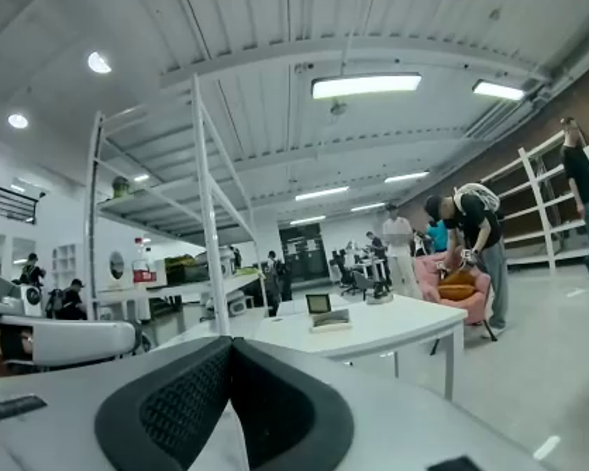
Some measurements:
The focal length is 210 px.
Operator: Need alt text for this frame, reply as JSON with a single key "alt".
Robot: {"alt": "Wide-angle view of a bright indoor workspace with white tables, shelving racks and several people, with a black gripper in the foreground."}
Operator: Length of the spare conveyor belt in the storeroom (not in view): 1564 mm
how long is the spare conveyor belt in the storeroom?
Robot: 1564 mm
Operator: What's the distance from my viewpoint to the point near (x=330, y=319)? Use metres. No need to be exact. Reply in plain English.
Robot: Approximately 0.9 meters.
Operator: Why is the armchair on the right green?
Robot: It's not green, it's pink.
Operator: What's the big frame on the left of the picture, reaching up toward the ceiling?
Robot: It's a tall white metal shelving rack.
Operator: the surface at (x=319, y=136) further than 8 meters from cam
True or false?
Robot: False
Operator: Tell me how far into the scene the surface at (x=168, y=217) sits, measured from the camera. Use metres. No need to be exact. Reply in plain English.
Robot: Its depth is about 1.1 meters.
